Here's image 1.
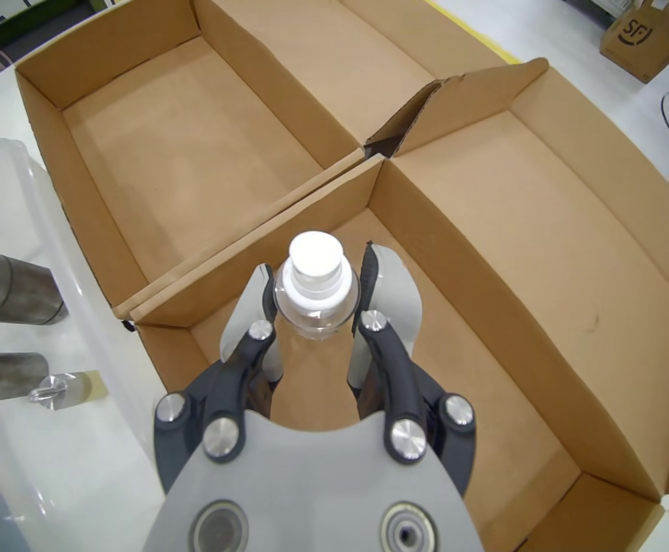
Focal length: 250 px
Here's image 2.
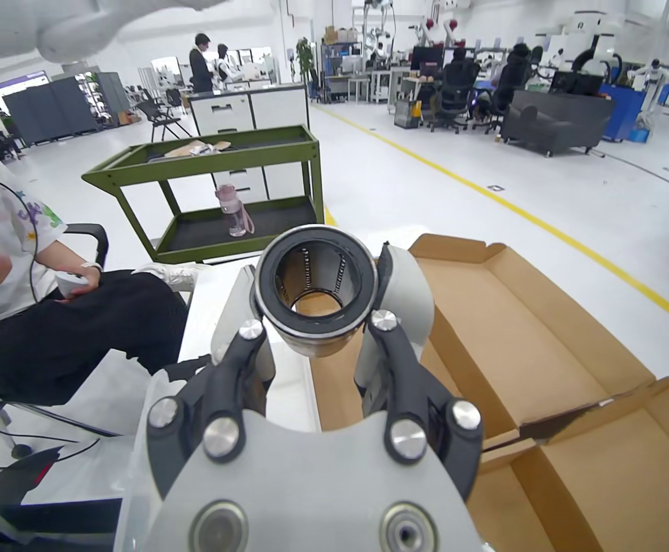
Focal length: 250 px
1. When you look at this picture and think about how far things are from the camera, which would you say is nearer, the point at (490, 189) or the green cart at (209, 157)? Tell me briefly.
The green cart at (209, 157) is the nearer one.
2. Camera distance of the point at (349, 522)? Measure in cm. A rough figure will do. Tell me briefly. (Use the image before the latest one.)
The depth is 4 centimeters.
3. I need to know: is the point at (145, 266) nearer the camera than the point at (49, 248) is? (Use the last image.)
nope
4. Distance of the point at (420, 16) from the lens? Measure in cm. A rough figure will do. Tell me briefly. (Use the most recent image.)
Somewhere near 461 centimeters.
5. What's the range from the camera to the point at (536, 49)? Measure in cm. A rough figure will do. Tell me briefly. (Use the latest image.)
Maybe 269 centimeters.
